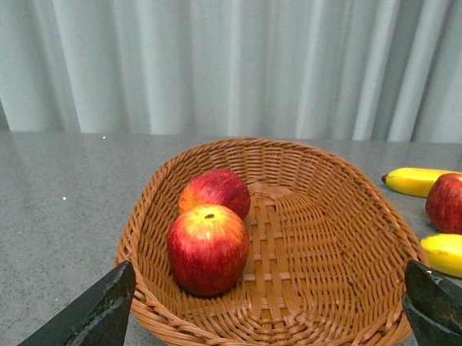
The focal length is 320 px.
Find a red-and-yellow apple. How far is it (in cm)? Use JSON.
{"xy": [207, 237], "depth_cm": 23.9}
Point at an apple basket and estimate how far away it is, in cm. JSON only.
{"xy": [312, 310], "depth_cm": 25.5}
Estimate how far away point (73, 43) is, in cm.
57.4
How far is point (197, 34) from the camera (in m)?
0.600
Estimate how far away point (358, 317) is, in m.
0.247
